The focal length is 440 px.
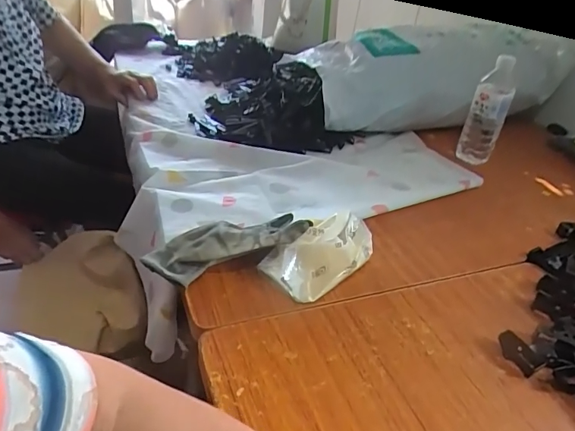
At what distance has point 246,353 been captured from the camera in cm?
46.9

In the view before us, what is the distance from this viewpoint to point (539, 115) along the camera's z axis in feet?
3.688

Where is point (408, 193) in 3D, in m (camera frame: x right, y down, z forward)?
(0.208, -0.039, 0.766)

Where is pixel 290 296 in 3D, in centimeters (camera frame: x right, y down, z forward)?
(0.4, 9.8, 54.0)

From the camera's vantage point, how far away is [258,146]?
2.752ft

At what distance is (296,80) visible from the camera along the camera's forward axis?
38.14 inches

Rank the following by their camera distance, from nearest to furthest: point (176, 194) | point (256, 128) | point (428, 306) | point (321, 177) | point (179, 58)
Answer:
point (428, 306)
point (176, 194)
point (321, 177)
point (256, 128)
point (179, 58)

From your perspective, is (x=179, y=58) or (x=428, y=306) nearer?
(x=428, y=306)

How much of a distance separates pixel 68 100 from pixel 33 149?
22.1cm

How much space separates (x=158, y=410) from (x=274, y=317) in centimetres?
25.8

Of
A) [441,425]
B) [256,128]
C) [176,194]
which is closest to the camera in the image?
[441,425]

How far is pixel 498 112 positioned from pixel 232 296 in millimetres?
631

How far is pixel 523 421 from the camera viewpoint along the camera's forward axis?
44.4 cm

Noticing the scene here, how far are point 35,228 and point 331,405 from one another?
2.846 ft

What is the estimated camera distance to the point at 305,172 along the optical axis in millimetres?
786

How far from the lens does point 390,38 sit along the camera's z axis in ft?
3.240

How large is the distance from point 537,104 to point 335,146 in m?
0.558

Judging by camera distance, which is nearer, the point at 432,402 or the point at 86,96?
the point at 432,402

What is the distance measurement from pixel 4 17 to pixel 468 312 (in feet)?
3.361

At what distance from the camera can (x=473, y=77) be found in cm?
105.6

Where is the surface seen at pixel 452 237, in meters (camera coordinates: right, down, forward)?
(0.250, 0.033, 0.672)

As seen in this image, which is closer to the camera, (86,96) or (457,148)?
(457,148)

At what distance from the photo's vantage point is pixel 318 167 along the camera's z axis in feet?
2.650
